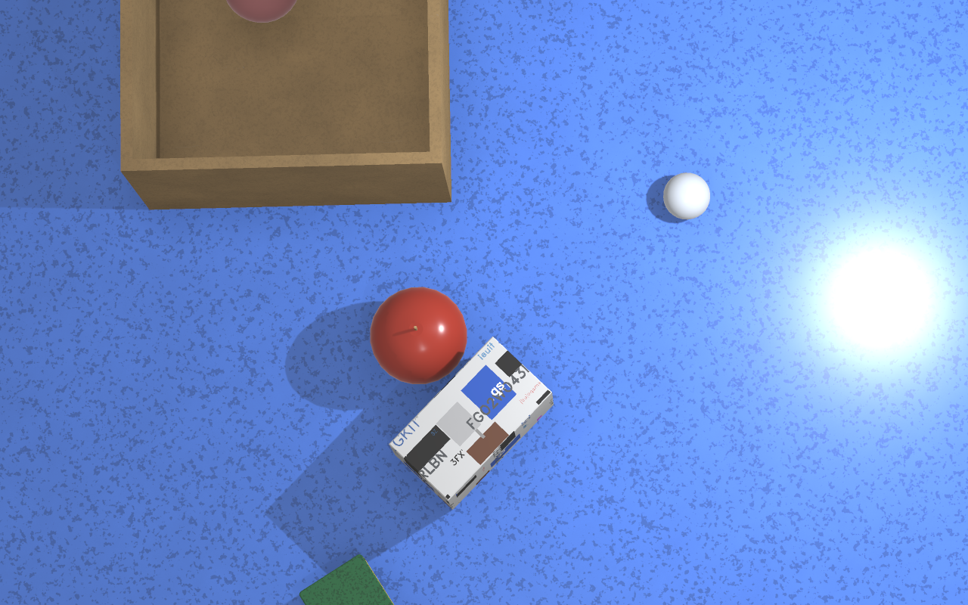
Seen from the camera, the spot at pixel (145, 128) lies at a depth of 2.71 m.
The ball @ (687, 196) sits 2.74 m from the camera.
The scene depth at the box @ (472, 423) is 2.67 m.
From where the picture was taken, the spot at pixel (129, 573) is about 2.74 m away.
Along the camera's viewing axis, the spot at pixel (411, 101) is 2.80 m out.
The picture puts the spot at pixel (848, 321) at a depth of 2.75 m.
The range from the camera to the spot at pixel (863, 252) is 2.76 m.
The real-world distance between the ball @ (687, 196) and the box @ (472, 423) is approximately 0.27 m.
